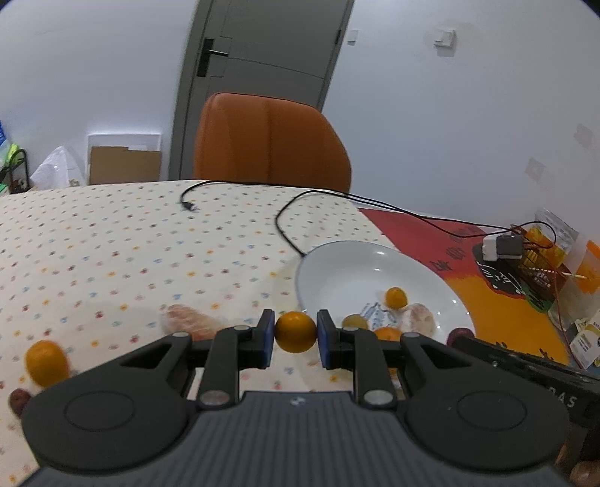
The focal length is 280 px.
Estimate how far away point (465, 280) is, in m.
0.413
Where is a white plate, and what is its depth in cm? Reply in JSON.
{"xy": [337, 262], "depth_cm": 30.8}
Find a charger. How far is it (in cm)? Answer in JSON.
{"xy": [503, 247], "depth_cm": 47.4}
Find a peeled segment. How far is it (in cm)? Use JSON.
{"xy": [187, 318], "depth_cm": 20.3}
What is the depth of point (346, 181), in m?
0.741
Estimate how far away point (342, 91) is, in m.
1.367
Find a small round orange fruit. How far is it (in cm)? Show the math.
Location: (296, 333)
Edge pixels: (295, 311), (295, 353)
Size in pixels = 353 - 311 = 42 px
Actual size: about 2.0 cm
Depth = focal length * actual size / size in pixels = 280 * 2.0 / 42 = 13.3 cm
